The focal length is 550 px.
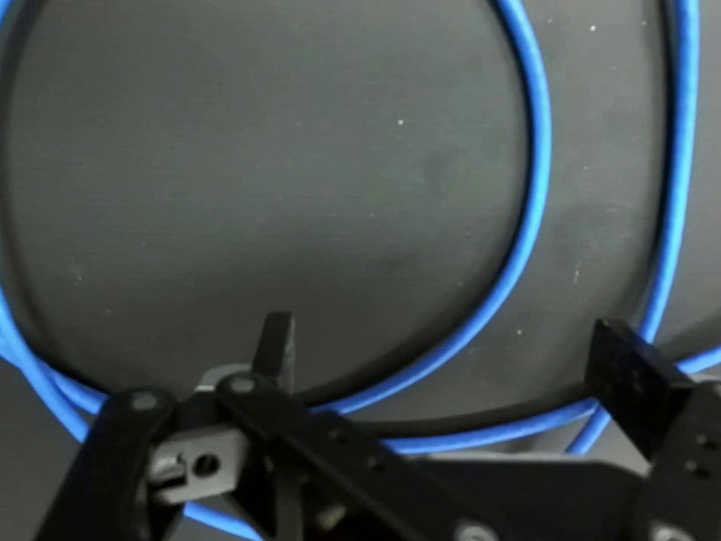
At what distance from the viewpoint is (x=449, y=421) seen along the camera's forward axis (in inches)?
8.59

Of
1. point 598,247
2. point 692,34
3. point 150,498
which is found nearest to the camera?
point 150,498

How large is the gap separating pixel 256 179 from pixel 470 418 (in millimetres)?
123

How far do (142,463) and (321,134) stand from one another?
12.4cm

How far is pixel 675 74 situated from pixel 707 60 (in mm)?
10

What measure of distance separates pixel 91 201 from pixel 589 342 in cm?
18.7

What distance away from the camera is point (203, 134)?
182mm

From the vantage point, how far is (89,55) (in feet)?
0.571

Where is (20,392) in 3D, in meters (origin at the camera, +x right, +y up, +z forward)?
(-0.133, -0.048, 0.211)

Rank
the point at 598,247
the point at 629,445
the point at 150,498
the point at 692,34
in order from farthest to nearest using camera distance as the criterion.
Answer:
the point at 629,445 > the point at 598,247 > the point at 692,34 > the point at 150,498

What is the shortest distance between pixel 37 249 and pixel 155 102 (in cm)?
6.9

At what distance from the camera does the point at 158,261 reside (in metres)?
0.196

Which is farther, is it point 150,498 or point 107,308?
point 107,308

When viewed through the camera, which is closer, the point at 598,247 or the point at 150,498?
the point at 150,498

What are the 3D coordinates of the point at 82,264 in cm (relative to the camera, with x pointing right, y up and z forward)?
(-10.0, 0.2, 19.5)

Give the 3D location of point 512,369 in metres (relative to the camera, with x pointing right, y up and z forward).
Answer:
(0.058, -0.038, 0.211)

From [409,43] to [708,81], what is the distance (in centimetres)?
9.7

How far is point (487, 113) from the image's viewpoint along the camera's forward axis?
0.183 meters

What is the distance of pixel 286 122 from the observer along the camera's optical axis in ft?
0.597

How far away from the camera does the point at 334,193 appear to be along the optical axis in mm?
189

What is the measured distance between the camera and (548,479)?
9.3cm

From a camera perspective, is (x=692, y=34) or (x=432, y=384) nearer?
(x=692, y=34)

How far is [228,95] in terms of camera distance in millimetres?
179
